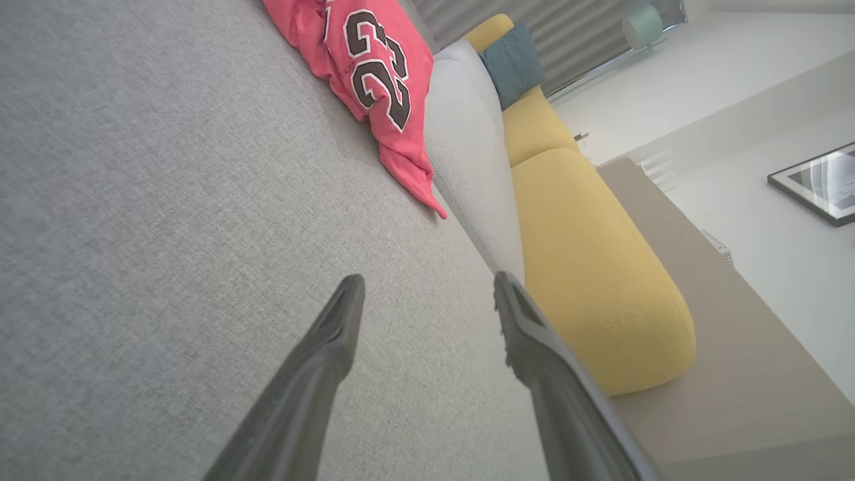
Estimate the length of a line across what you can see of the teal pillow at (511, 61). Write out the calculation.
True span ≈ 43.3 cm
Endpoints: (501, 37), (524, 92)
Span in the image = √((524 - 501)² + (92 - 37)²) = 60 px
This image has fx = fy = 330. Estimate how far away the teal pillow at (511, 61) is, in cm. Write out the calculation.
Distance = focal length · true span / span in the image = 330 · 43.3 / 60 = 238.1 cm
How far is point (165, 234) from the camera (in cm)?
14.1
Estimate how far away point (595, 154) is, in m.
1.961
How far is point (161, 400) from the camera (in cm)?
12.3
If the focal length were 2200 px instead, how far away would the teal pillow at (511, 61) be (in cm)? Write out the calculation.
Distance = focal length · true span / span in the image = 2200 · 43.3 / 60 = 1587.7 cm
